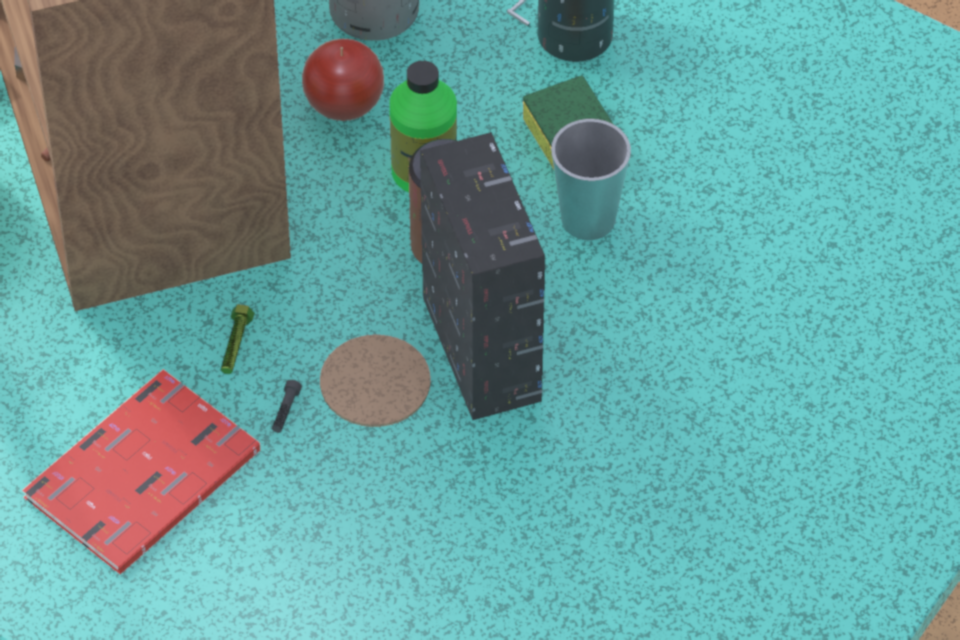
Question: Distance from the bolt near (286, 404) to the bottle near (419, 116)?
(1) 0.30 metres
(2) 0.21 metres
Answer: (1) 0.30 metres

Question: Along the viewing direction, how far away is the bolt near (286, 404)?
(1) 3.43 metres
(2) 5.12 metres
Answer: (1) 3.43 metres

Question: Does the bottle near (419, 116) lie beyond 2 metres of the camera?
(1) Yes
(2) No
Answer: (1) Yes

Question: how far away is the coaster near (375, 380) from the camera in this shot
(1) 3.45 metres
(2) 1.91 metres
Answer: (1) 3.45 metres

